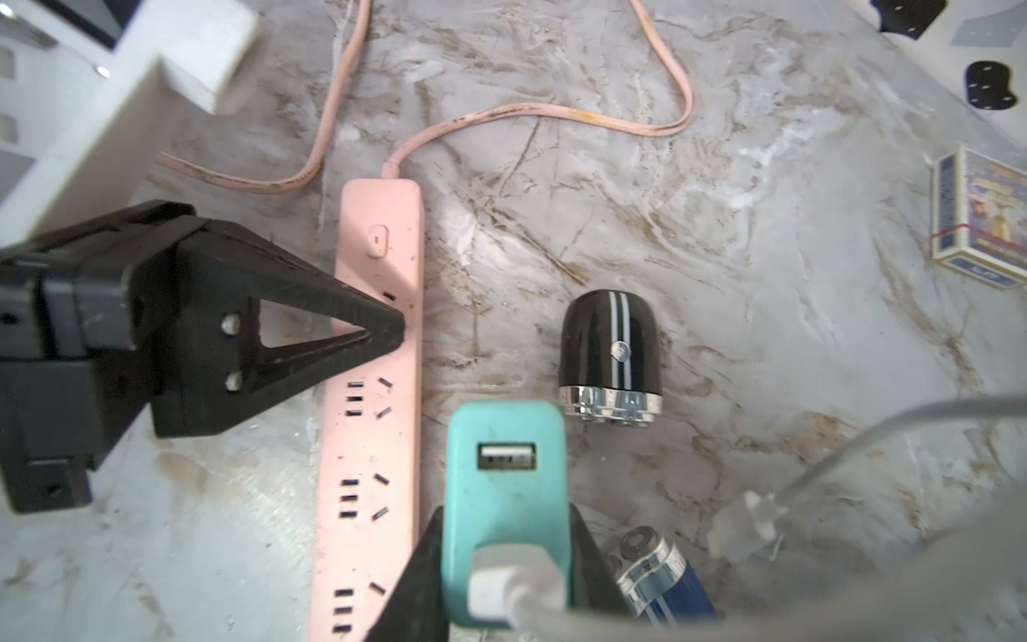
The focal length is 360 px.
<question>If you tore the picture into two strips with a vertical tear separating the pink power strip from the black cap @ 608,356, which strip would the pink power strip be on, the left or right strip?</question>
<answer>Left</answer>
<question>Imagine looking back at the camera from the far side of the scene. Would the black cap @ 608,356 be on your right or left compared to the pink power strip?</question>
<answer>Left</answer>
